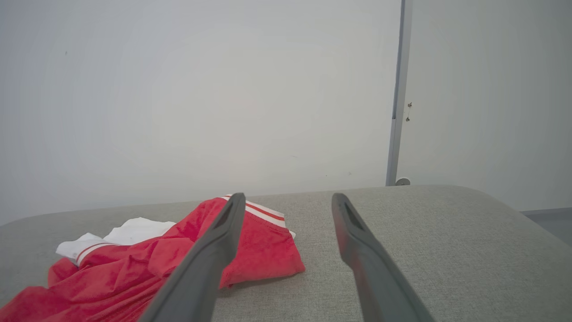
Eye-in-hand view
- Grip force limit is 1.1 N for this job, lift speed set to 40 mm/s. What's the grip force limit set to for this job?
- 1.1 N
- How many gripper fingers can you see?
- Two fingers
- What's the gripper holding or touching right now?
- The gripper isn't holding anything.
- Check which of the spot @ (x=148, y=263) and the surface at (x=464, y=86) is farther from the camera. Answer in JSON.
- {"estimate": "surface at (x=464, y=86)"}
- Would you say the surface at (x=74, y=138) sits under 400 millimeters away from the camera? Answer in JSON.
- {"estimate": false}
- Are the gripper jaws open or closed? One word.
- Open
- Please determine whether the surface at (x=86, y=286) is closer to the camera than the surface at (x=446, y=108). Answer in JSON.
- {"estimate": true}
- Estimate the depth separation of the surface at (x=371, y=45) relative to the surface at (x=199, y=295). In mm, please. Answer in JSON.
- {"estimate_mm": 440}
